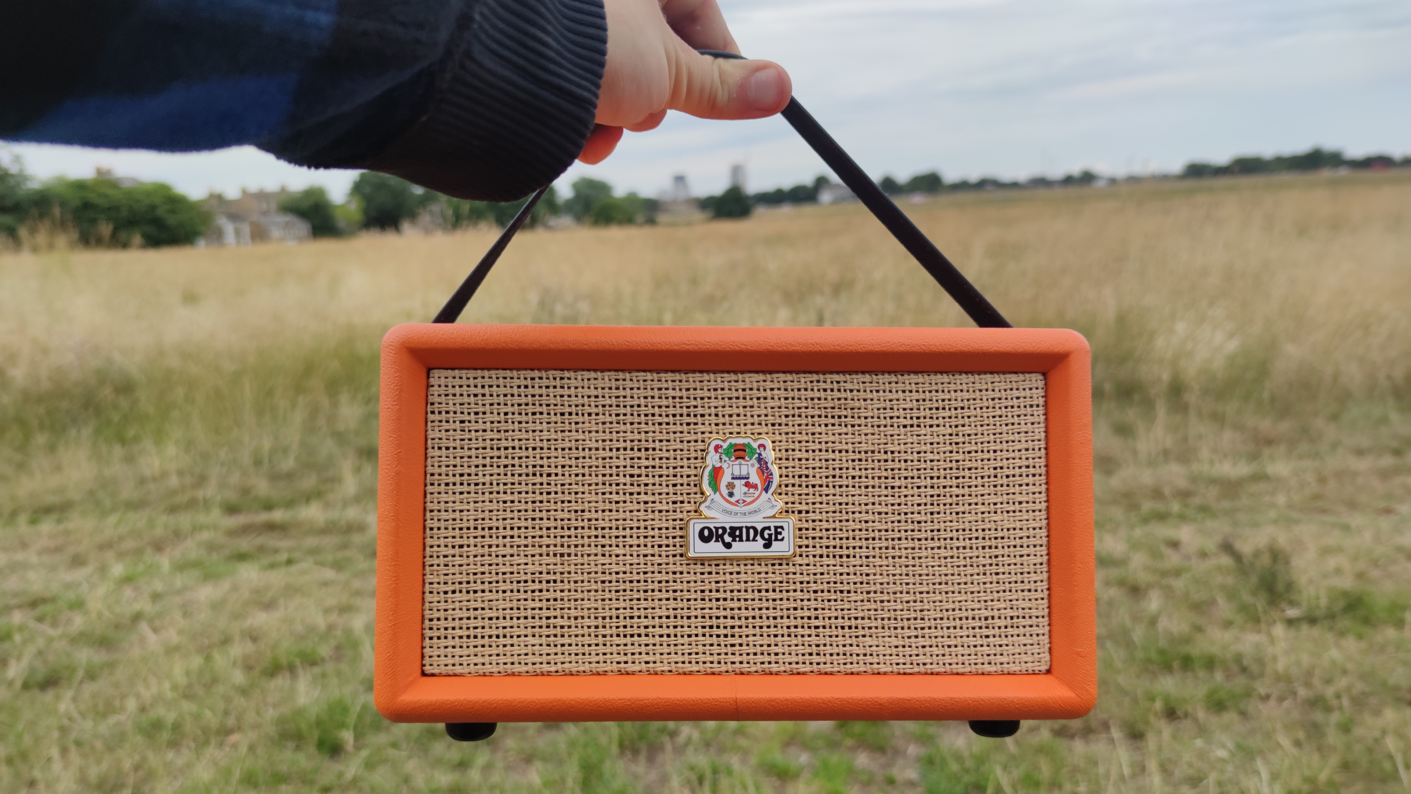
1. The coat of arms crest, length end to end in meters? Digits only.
0.045
